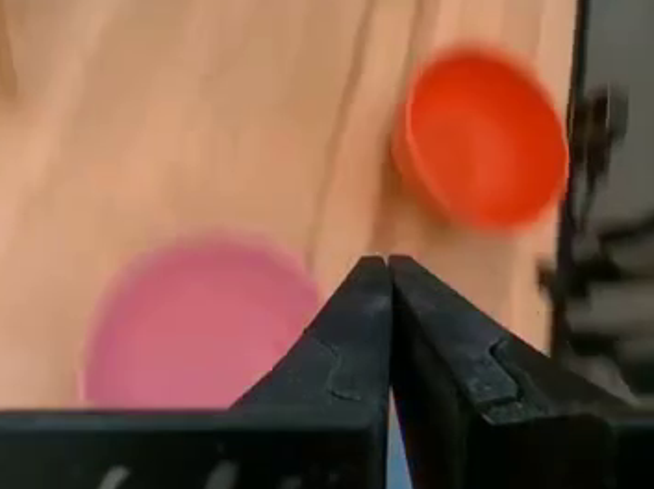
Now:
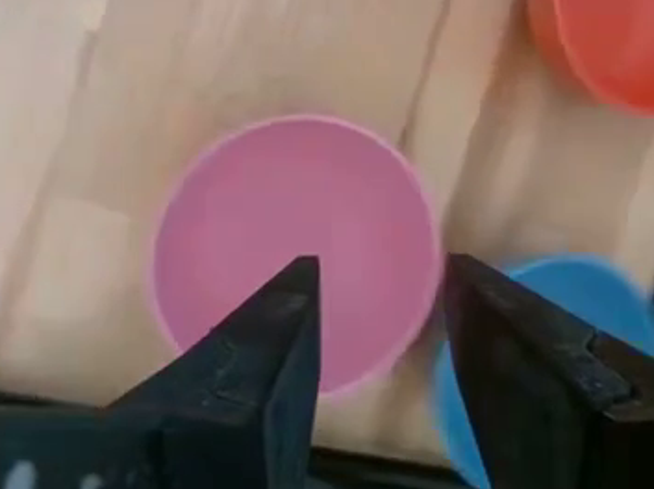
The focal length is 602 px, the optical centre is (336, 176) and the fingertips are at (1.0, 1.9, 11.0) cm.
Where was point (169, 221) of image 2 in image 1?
[102, 337]
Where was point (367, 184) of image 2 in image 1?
[279, 296]
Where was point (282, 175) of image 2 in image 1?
[204, 294]
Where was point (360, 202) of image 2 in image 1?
[274, 316]
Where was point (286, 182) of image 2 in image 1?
[207, 301]
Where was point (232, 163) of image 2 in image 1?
[159, 282]
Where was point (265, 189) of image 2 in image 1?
[189, 309]
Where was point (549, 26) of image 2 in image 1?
[412, 171]
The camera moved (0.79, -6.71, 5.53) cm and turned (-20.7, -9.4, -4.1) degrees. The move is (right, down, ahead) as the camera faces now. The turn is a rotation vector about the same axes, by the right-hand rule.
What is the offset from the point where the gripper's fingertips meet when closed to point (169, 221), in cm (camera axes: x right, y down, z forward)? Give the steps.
Match in image 1: (102, 337)
Lens distortion: small
With the camera's turn undone = (102, 337) rotated by (20.7, 9.4, 4.1) degrees = (212, 101)
Parallax in y = 101 - 221 = -120 px
Pixels from centre = 101 - 176 = -75 px
Depth = (focal length × move down - pixels from centre × move ahead) / parallax = (602 × (-6.71) - (-75) × 5.53) / (-120) = (-4039.42 - (-414.75)) / (-120) = -3624.67 / (-120) = 30.2 cm
Right of the camera = (x - centre x) × depth / focal length = (169 - 336) × 30.2 / 602 = -8.4 cm
Down from the camera = (y - centre y) × depth / focal length = (221 - 176) × 30.2 / 602 = 2.3 cm
Offset = (right, down, depth) - fingertips = (-8.4, 2.3, 30.2) - (1.0, 1.9, 11.0) = (-9.4, 0.4, 19.2) cm
Would closing now pinch that exact spot? no
